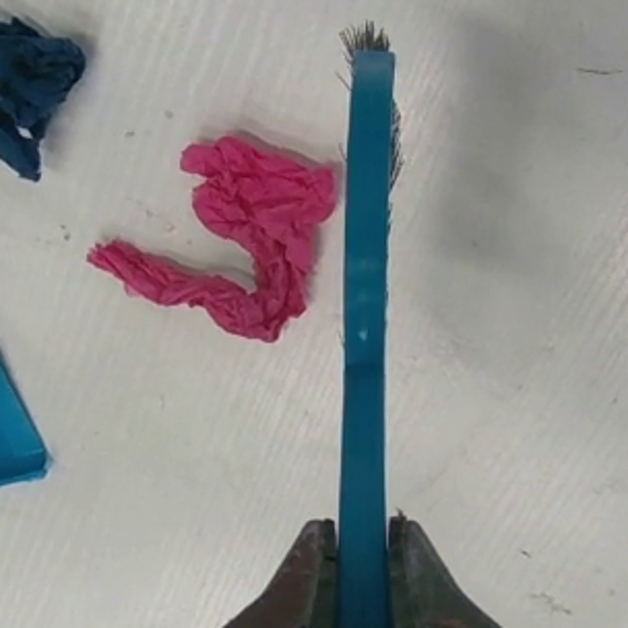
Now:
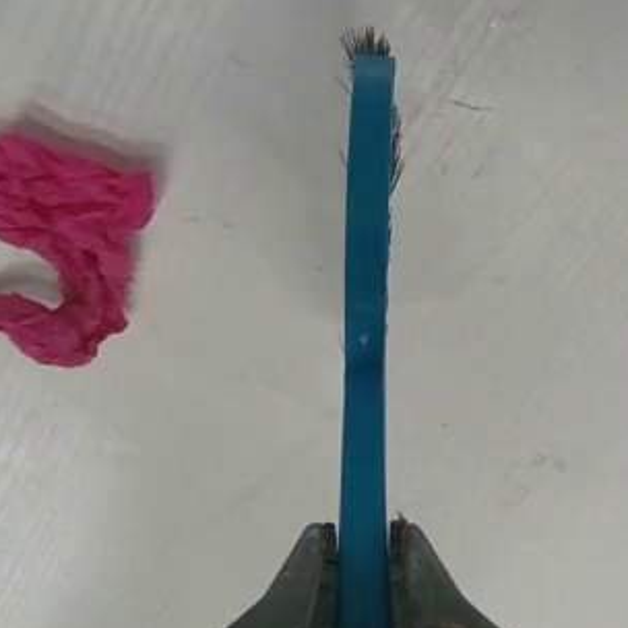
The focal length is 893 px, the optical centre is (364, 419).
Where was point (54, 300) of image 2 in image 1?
[251, 286]
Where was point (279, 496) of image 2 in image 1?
[455, 483]
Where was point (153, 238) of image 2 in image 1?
[334, 229]
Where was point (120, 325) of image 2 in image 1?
[299, 309]
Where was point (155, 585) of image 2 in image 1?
hidden
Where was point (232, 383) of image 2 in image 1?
[407, 363]
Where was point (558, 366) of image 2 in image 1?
out of view
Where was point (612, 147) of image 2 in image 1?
out of view
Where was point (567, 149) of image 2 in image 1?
out of view
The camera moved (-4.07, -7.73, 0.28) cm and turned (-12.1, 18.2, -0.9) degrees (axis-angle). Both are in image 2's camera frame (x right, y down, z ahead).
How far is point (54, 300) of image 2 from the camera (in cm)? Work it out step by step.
Match in image 1: (251, 286)
Lens distortion: small
With the camera's turn undone = (251, 286) rotated by (12.1, -18.2, 0.9) degrees = (-74, 53)
Disparity in y = 53 - 300 = -247 px
Pixels from centre = 53 - 419 = -366 px
Depth = (focal length × move down - pixels from centre × move ahead) / disparity = (893 × (-7.73) - (-366) × 0.28) / (-247) = (-6902.89 - (-102.48)) / (-247) = -6800.41 / (-247) = 27.5 cm
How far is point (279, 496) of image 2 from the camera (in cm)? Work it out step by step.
Match in image 1: (455, 483)
Lens distortion: small
With the camera's turn undone = (455, 483) rotated by (12.1, -18.2, 0.9) degrees = (167, 290)
Disparity in y = 290 - 496 = -206 px
Pixels from centre = 290 - 419 = -129 px
Depth = (focal length × move down - pixels from centre × move ahead) / disparity = (893 × (-7.73) - (-129) × 0.28) / (-206) = (-6902.89 - (-36.12)) / (-206) = -6866.77 / (-206) = 33.3 cm
